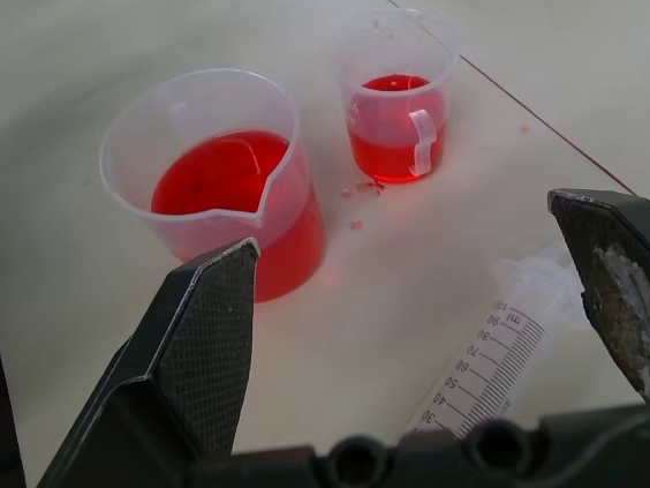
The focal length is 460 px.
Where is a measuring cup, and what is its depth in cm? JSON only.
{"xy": [385, 100], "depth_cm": 25.5}
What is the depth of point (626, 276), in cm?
7.3
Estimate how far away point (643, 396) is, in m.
0.071
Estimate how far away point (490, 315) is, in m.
0.250
